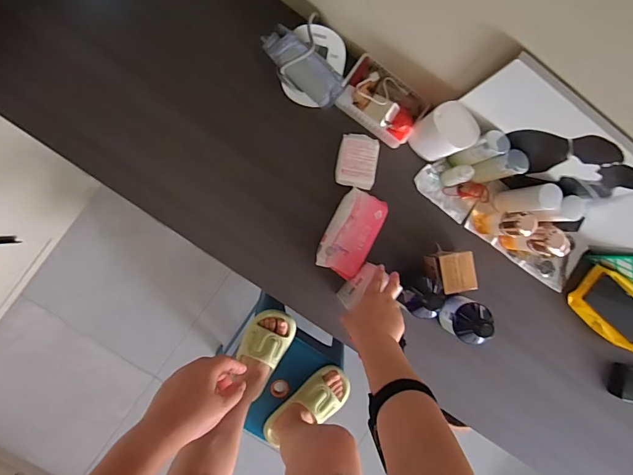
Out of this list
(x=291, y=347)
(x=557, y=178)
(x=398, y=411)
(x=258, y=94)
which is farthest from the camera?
(x=291, y=347)

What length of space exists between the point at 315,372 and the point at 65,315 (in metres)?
1.00

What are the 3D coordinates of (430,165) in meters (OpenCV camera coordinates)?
(0.238, -0.149, 0.832)

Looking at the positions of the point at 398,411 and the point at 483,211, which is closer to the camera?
the point at 398,411

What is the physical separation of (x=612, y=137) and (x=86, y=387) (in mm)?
1797

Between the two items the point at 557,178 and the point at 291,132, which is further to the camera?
the point at 291,132

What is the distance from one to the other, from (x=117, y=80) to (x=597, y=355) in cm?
117.9

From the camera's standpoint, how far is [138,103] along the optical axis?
0.82 metres

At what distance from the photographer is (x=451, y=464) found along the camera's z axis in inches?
14.71

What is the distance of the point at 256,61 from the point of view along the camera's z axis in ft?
2.81

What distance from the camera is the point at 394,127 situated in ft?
2.53

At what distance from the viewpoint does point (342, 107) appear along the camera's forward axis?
0.80m

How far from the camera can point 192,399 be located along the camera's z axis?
0.43 metres

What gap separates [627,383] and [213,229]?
37.55 inches

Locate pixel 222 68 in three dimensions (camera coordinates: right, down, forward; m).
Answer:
(-0.190, -0.346, 0.859)

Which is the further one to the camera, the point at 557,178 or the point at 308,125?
the point at 308,125

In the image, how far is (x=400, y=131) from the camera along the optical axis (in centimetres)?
77.2

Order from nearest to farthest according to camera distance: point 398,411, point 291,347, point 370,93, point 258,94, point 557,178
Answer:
1. point 398,411
2. point 557,178
3. point 370,93
4. point 258,94
5. point 291,347

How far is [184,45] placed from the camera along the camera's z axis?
847mm

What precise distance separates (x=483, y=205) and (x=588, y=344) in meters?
0.42

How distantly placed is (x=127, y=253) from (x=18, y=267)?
1.029 feet

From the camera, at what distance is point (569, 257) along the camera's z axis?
2.887 ft

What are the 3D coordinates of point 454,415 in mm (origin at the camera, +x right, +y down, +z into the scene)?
(312, 398, 902)
